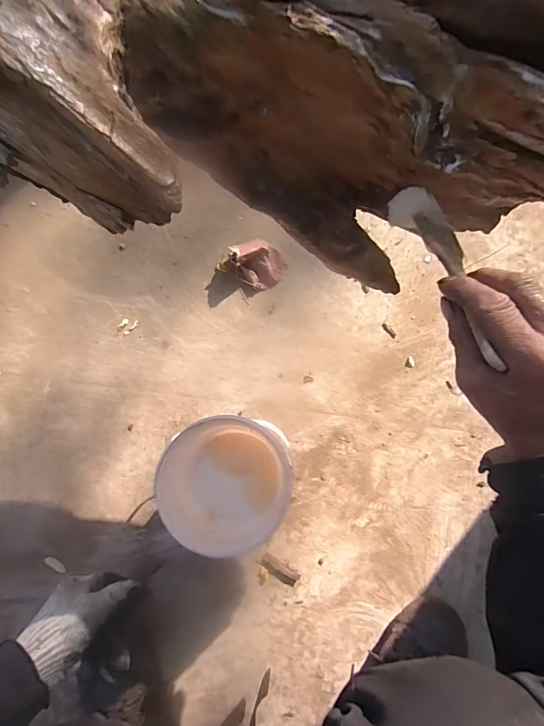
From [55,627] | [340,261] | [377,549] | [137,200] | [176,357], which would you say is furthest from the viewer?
[176,357]

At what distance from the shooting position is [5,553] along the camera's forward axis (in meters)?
0.58

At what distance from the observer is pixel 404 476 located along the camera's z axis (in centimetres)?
59.6

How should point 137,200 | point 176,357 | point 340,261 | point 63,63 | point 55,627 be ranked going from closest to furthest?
point 63,63 < point 137,200 < point 340,261 < point 55,627 < point 176,357

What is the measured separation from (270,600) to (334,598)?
0.09 metres

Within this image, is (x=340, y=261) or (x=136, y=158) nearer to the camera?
(x=136, y=158)

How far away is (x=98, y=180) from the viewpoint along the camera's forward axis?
0.21 meters

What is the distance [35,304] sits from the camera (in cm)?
67.0

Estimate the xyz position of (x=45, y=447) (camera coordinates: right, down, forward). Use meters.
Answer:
(-0.354, 0.133, 0.613)

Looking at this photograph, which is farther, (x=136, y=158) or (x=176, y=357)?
(x=176, y=357)

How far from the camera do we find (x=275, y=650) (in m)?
0.54

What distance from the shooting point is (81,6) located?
18.6cm

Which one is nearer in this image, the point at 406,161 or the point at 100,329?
the point at 406,161

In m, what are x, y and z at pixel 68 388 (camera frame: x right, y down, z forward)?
(-0.329, 0.040, 0.634)

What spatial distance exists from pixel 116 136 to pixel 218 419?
0.33 m

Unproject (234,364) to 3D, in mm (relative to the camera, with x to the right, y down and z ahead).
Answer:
(-61, 2, 640)

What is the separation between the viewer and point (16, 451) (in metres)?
0.61

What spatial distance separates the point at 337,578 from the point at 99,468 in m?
0.39

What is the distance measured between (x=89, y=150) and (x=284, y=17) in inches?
5.11

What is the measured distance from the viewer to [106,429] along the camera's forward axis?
61.8cm

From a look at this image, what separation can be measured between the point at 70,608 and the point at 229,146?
1.563 feet

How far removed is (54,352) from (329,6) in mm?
602

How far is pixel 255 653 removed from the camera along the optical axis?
54.3 centimetres
